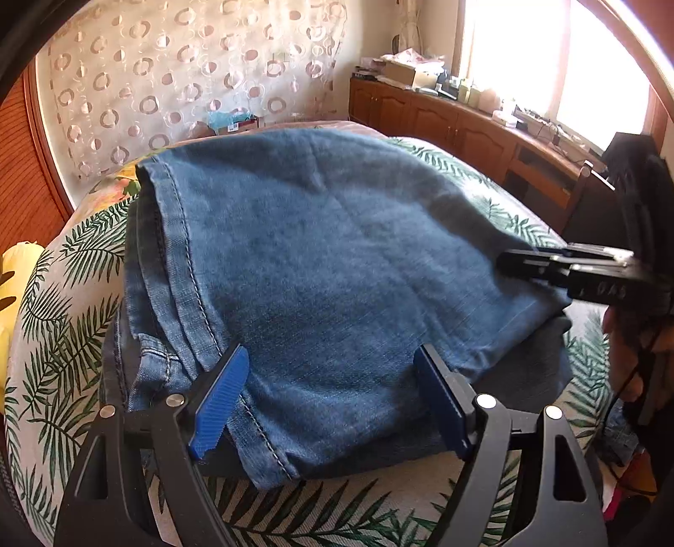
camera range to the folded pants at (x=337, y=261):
5 in
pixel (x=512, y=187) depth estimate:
40 in
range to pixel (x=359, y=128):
47 in
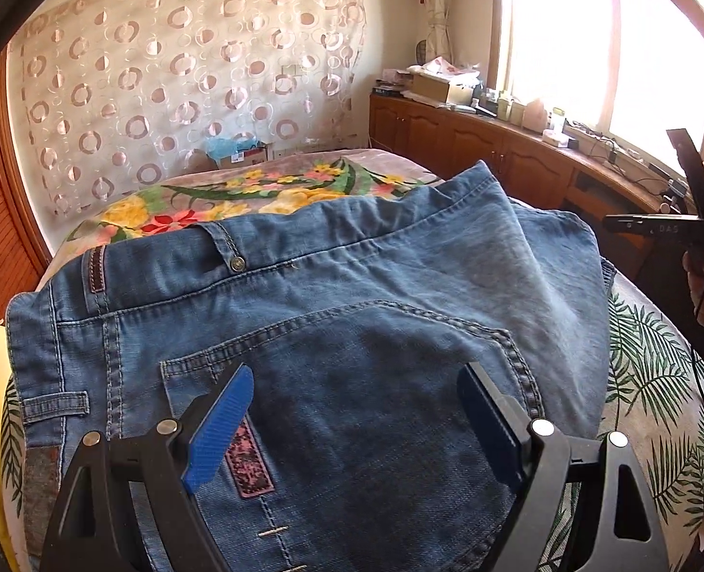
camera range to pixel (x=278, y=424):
5 in
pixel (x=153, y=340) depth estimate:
5 in
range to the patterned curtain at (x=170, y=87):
44 in
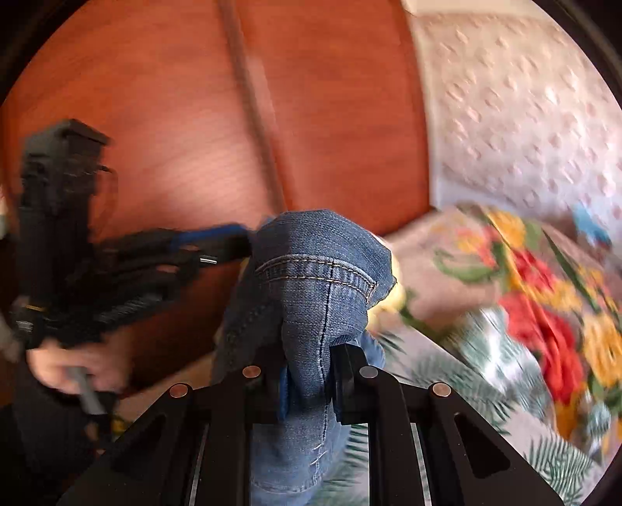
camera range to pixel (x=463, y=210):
37 in
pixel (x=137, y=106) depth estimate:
15 in
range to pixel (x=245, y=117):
20 in
